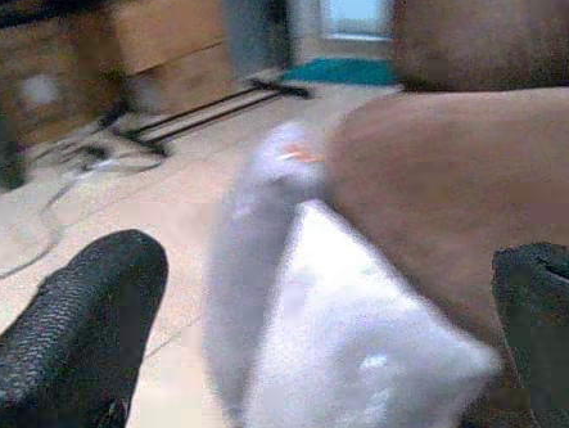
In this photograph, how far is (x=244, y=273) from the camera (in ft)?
2.22

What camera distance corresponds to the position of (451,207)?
1.581ft

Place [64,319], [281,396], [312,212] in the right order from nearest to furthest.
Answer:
[64,319] → [281,396] → [312,212]

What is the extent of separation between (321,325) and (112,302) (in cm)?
37.2

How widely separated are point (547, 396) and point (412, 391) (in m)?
0.30

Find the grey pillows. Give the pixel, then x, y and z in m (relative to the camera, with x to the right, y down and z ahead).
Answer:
[335, 365], at (0.040, 0.117, 0.400)

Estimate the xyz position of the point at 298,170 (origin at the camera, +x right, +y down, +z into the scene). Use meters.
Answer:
(0.018, -0.053, 0.643)

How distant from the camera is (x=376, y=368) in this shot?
376 mm

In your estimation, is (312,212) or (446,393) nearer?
(446,393)

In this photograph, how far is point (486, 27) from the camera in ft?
2.49

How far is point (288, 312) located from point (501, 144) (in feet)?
0.91

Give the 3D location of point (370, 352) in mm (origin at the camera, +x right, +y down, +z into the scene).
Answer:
(64, 103, 384)

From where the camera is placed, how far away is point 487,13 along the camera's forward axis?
0.75 m

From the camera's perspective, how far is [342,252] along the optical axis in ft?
1.59

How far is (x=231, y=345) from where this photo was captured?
0.73 metres

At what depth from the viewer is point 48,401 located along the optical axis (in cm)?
5.9

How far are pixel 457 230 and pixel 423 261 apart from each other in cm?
4.1

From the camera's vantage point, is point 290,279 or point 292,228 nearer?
point 290,279
